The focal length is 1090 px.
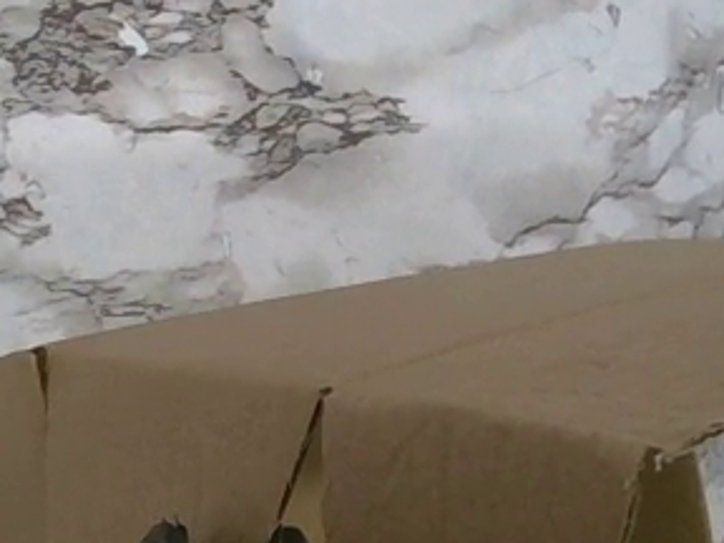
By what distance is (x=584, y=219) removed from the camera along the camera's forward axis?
14.52 inches

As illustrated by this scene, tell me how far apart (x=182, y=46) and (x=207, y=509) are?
0.176m

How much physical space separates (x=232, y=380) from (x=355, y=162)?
18.0 cm

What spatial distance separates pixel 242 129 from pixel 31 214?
66 mm

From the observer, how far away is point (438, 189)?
0.334 m

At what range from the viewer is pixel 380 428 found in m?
0.122

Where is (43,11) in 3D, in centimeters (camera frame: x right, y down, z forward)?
(-7.9, -6.3, 27.2)

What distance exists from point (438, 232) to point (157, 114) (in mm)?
93

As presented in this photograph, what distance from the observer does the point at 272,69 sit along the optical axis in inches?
12.14

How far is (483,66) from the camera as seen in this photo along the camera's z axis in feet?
1.165

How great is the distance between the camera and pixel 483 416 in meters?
0.113

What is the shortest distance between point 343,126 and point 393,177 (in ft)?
0.069

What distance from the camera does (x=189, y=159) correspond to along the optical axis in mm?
287

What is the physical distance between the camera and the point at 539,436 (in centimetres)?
10.8

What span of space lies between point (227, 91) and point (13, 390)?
11.2 centimetres

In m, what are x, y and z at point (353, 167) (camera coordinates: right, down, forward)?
(-0.003, -0.029, 0.317)

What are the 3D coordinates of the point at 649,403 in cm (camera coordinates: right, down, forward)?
(3.0, 1.4, 11.5)

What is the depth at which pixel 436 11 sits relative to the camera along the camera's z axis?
34.8 centimetres
